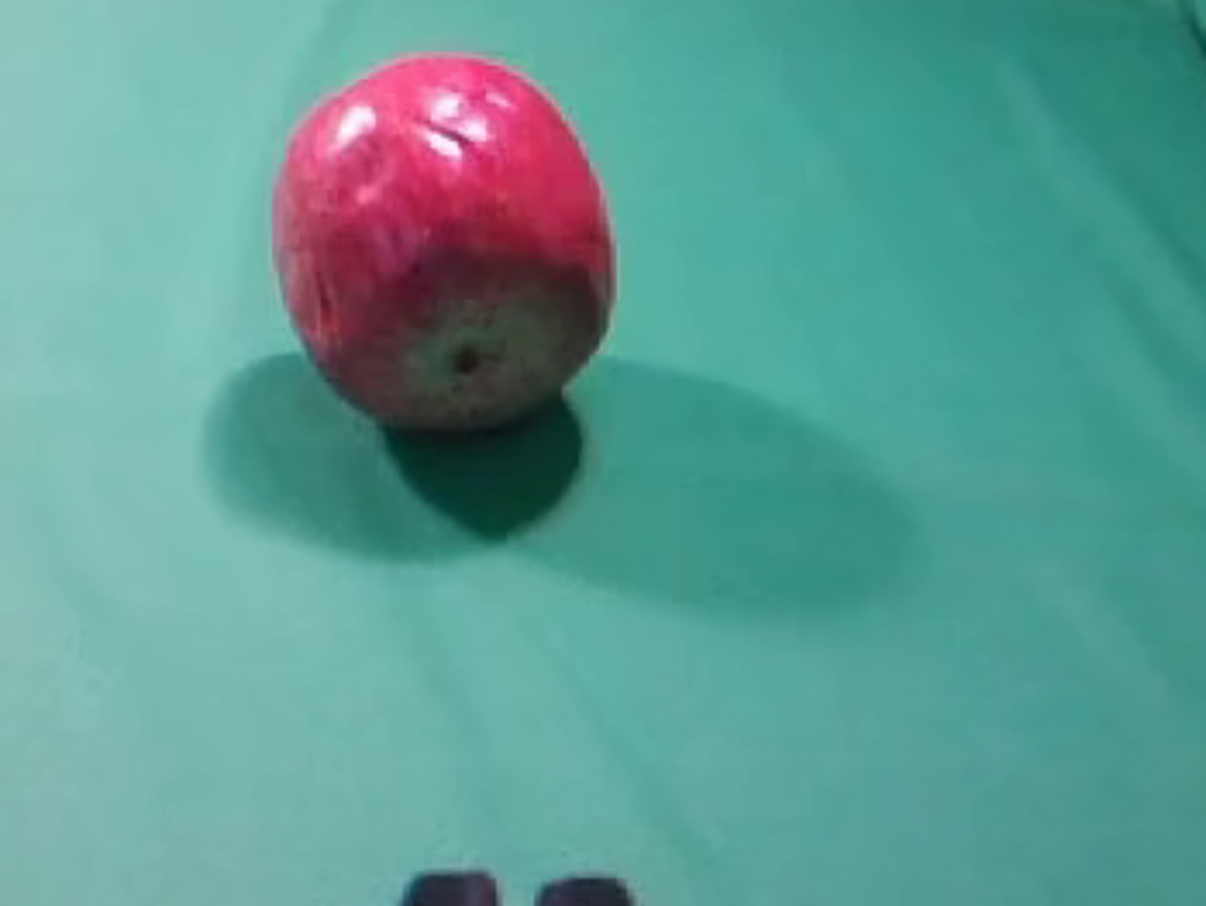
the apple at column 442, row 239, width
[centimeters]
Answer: About 7.5 cm.
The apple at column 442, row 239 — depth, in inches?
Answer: Roughly 14.0 in.
